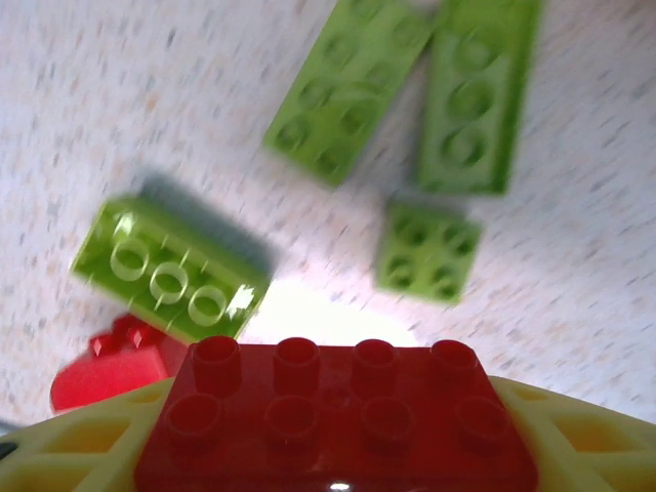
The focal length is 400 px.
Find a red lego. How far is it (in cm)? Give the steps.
Position in the image: (133, 356)
Edges: (56, 376), (170, 338)
Apparent size = sqrt((170 - 56)^2 + (376 - 338)^2) = 120 px
True size ≈ 4.3 cm
Depth = focal length * true size / apparent size = 400 * 4.3 / 120 = 14.3 cm
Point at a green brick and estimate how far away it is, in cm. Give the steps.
Position in the image: (370, 43)
Edges: (307, 59), (387, 106)
Apparent size = sqrt((387 - 307)^2 + (106 - 59)^2) = 93 px
True size ≈ 3.1 cm
Depth = focal length * true size / apparent size = 400 * 3.1 / 93 = 13.3 cm
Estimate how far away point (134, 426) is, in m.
0.07
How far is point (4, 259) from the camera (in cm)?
16.5
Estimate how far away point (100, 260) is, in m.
0.14
